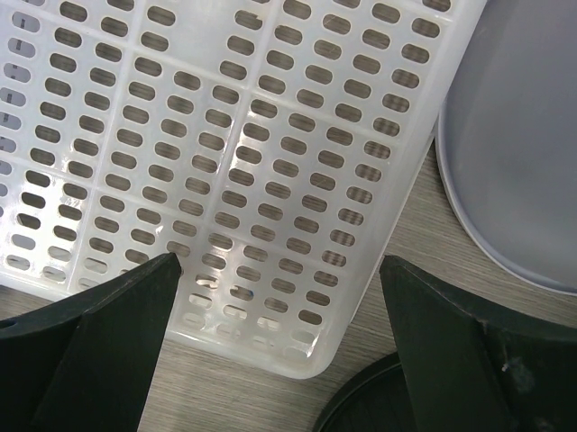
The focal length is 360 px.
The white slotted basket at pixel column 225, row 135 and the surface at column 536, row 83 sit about 21.8cm from each other.
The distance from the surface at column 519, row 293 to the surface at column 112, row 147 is 28.4cm.
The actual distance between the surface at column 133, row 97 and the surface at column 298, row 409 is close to 25.6cm.
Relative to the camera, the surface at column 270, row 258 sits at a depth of 15.3cm.
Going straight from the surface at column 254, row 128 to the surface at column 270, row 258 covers 5.5cm.
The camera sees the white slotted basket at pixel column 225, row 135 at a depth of 14.4cm.
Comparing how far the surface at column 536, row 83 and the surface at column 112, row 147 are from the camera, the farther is the surface at column 536, row 83.
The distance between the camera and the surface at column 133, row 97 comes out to 14.1cm.
